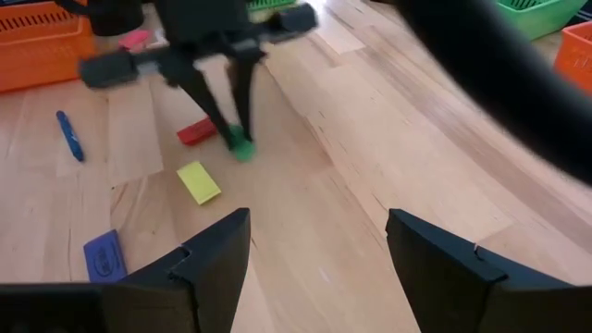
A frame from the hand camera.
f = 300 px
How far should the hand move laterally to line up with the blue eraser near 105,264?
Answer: 13.9 centimetres left
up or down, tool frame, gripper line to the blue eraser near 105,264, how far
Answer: 7.7 centimetres down
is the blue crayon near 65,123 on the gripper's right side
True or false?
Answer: false
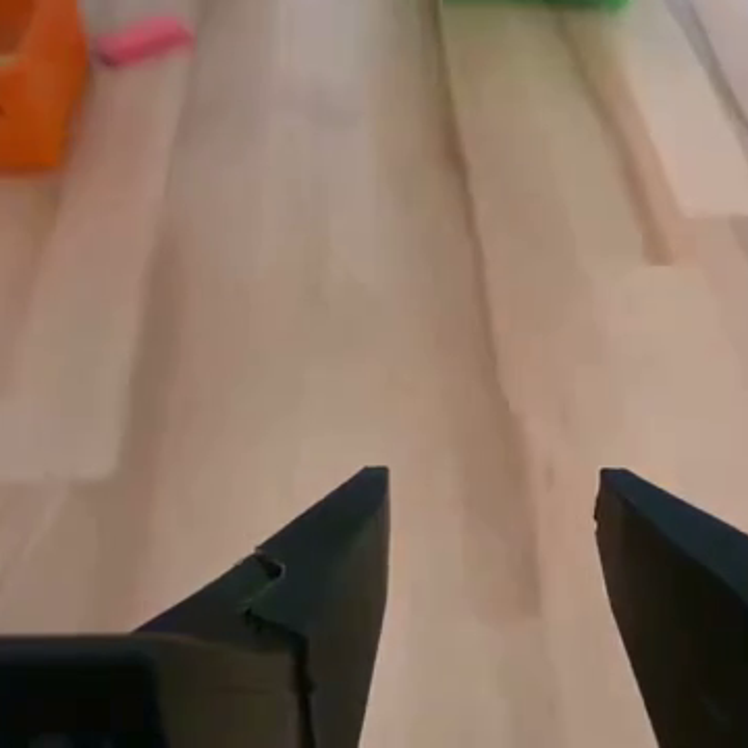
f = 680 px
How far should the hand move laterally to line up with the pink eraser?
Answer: 16.4 centimetres left
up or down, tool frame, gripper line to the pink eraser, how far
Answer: 10.2 centimetres up
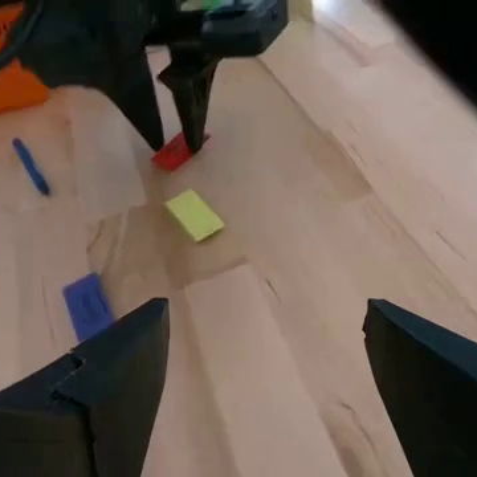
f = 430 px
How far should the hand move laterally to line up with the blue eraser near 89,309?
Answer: 9.0 centimetres left
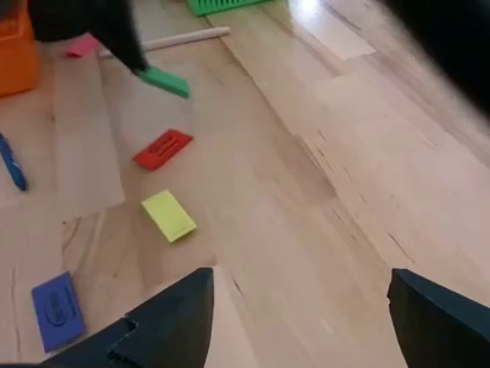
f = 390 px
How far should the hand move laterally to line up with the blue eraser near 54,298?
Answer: 13.4 centimetres left
